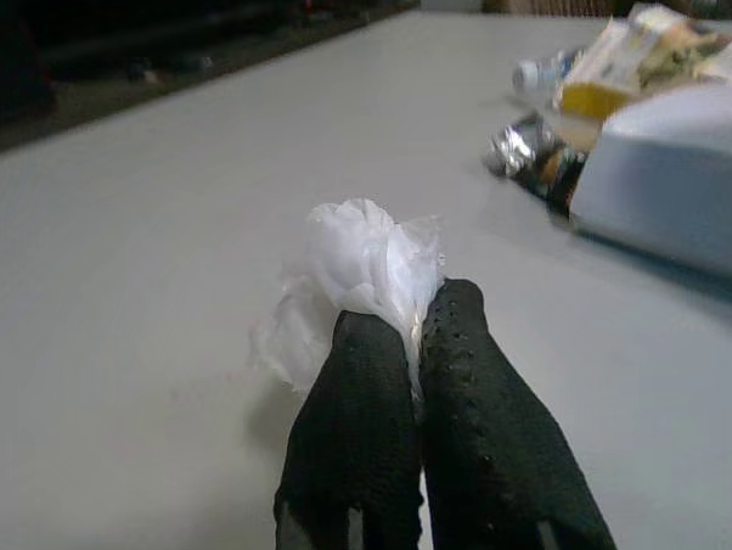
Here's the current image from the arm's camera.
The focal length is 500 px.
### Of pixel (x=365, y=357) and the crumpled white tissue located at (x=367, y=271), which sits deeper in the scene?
The crumpled white tissue located at (x=367, y=271).

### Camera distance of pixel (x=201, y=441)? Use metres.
0.184 m.

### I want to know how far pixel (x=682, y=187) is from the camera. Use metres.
0.244 m.

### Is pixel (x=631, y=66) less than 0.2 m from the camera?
No.

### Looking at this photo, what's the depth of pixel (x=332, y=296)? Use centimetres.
9.6 cm.

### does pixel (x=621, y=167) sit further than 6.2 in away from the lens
Yes.

